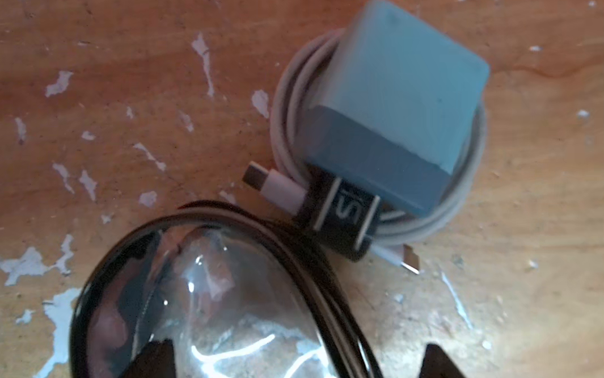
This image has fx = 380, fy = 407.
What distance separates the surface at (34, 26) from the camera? It's about 130 millimeters away.
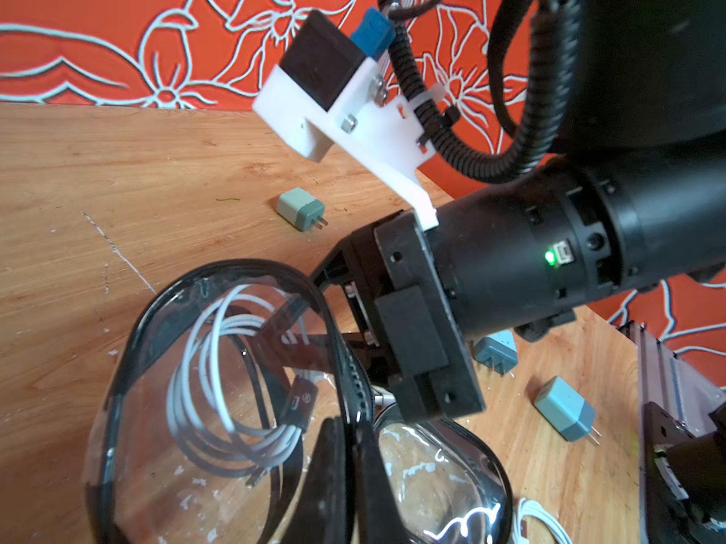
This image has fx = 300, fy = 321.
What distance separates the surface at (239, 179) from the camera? It's about 392 millimeters away.
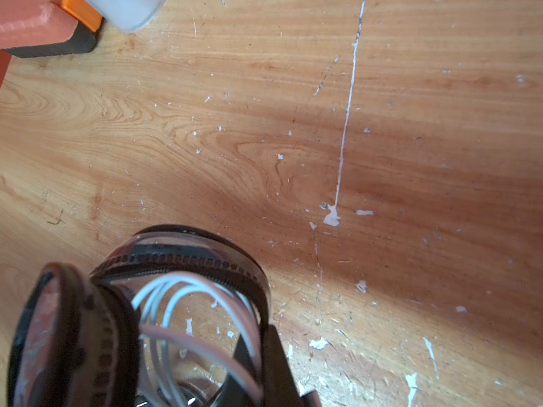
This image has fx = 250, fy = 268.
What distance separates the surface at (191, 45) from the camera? It's about 250 millimeters away.
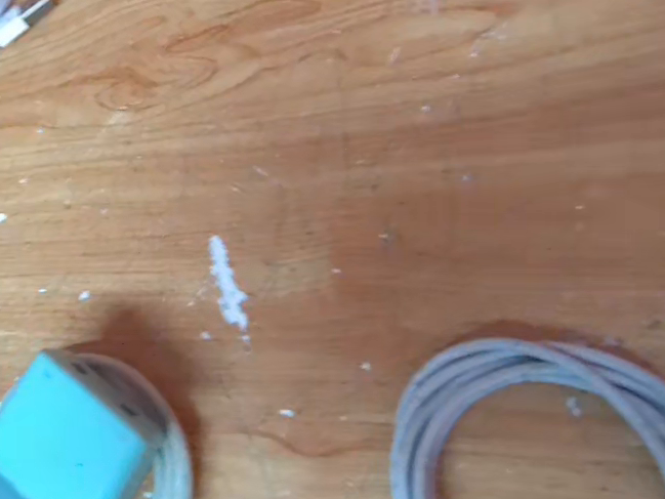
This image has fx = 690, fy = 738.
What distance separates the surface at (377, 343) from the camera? It's about 206 millimeters away.
